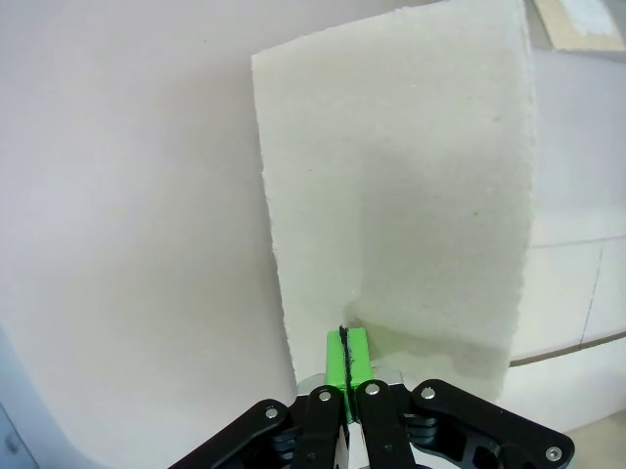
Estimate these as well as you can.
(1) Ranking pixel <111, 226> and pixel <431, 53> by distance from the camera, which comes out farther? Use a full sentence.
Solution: Seen from the camera, of pixel <111, 226> and pixel <431, 53> the further one is pixel <111, 226>.
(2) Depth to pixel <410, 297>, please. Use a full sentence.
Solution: In camera coordinates, pixel <410, 297> has a depth of 13.8 cm.
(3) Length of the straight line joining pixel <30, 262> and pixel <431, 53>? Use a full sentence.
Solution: In the real scene, pixel <30, 262> and pixel <431, 53> are separated by 35.2 cm, point to point.
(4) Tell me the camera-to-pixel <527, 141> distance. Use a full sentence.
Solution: The range from the camera to pixel <527, 141> is 9.9 cm.
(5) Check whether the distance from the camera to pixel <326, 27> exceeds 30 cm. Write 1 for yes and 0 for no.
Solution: 0
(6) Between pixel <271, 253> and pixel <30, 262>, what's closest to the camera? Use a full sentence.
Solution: Looking at pixel <271, 253> and pixel <30, 262>, the camera sits closer to pixel <271, 253>.
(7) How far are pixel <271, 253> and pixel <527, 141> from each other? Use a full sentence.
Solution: The distance separating pixel <271, 253> and pixel <527, 141> is roughly 16.4 cm.
